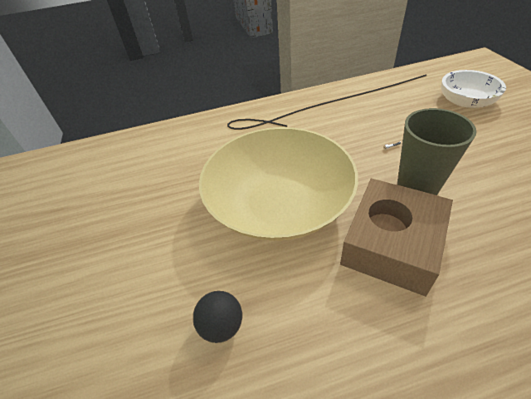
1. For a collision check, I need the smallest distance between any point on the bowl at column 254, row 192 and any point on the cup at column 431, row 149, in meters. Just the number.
0.051
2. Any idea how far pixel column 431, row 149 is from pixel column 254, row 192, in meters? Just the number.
0.200
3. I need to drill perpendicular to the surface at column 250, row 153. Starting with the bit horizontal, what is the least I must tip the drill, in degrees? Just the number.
39
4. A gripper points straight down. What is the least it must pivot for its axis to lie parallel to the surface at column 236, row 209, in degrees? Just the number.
58
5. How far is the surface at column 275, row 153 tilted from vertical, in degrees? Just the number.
44
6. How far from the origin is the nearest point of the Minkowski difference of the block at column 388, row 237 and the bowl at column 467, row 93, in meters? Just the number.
0.228
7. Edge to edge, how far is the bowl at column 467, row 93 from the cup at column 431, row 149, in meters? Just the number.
0.156
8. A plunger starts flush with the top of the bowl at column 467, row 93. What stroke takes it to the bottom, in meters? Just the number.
0.021
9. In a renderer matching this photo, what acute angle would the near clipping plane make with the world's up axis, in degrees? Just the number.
47
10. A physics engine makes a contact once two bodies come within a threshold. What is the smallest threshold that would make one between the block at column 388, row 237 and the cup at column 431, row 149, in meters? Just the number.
0.019
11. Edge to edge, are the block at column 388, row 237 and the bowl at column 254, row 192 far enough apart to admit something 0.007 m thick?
Yes.
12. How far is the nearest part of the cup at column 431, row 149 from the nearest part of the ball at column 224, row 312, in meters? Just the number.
0.227
